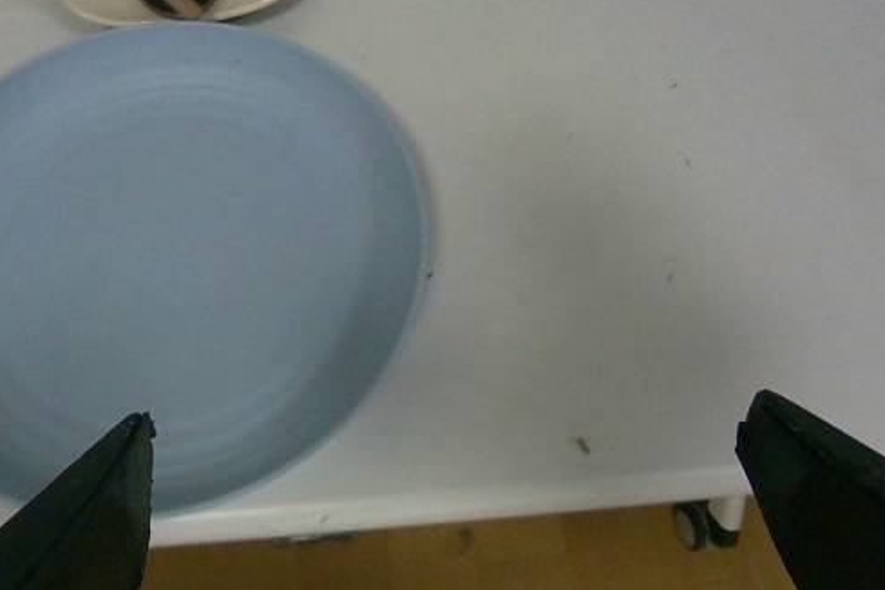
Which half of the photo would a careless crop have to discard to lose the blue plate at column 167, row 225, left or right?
Left.
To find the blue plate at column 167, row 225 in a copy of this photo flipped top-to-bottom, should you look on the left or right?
Left.
